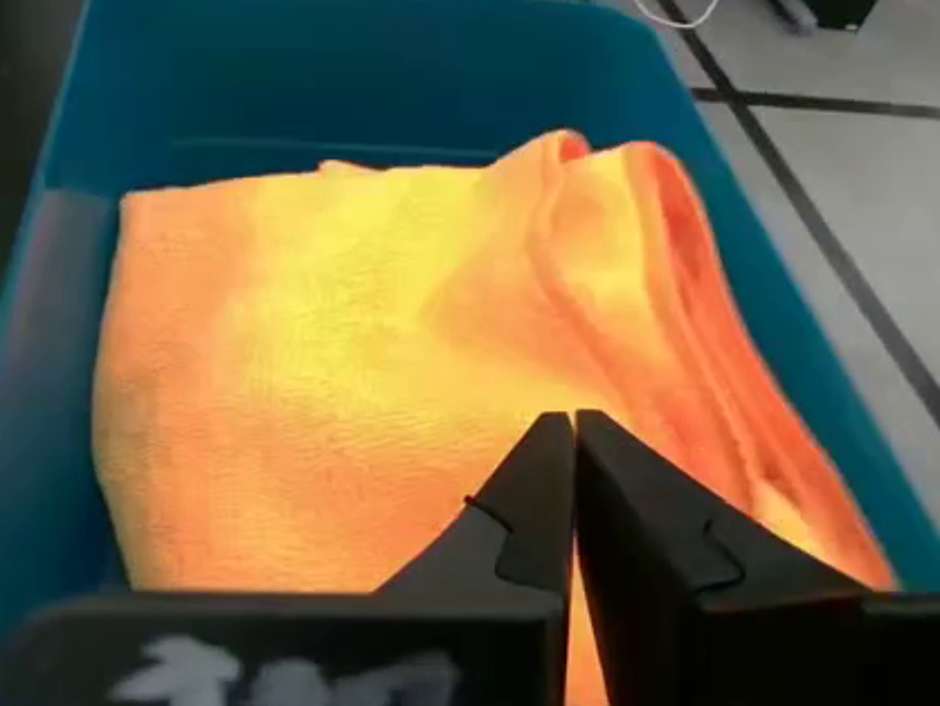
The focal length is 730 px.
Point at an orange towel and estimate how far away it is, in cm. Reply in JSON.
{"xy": [363, 313], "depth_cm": 18.6}
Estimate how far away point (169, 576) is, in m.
0.151
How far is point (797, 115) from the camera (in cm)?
213.4
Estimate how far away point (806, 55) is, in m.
2.390
